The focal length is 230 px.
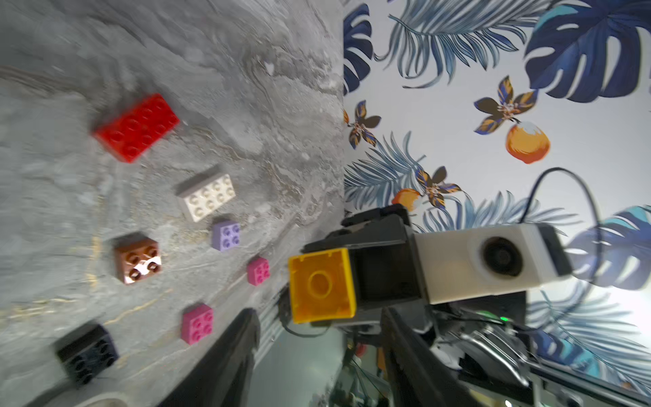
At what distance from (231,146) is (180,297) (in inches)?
7.71

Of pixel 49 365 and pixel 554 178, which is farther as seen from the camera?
pixel 554 178

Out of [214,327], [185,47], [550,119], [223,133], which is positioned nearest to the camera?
[185,47]

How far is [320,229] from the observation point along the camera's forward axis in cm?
60.6

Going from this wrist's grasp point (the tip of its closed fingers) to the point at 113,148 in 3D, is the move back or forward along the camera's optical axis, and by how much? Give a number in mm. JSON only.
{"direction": "forward", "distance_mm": 108}

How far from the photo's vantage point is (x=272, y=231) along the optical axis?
430 millimetres

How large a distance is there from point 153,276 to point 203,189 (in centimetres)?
10.6

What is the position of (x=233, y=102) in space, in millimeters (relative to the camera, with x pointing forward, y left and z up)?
(317, 121, 118)

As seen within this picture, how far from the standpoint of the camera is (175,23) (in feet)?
0.79

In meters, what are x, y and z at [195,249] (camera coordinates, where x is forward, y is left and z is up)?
(0.298, 0.163, -0.069)

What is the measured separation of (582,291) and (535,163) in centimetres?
32.3

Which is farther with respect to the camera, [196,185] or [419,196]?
[419,196]

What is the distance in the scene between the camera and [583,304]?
553mm

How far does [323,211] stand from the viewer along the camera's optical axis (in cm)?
60.7

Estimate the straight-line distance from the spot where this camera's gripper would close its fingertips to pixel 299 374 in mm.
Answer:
661

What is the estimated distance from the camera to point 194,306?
12.11 inches

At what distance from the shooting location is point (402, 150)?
640mm

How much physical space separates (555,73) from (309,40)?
500mm

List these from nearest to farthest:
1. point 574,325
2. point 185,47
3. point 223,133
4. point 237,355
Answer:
point 237,355 → point 185,47 → point 223,133 → point 574,325

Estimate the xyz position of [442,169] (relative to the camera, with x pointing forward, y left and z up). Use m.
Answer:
(0.604, -0.324, 0.059)

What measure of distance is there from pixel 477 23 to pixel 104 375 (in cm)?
81.0

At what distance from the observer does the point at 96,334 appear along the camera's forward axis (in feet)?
0.69

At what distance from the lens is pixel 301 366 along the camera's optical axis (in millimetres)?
616

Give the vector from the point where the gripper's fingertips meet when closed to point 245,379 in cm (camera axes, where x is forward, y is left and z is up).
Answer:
(-1.1, 2.8, -1.4)

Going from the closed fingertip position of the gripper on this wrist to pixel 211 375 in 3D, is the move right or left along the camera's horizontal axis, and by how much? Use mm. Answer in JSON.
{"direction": "left", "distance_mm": 30}

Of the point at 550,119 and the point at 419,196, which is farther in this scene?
the point at 419,196

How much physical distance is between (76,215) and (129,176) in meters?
0.05
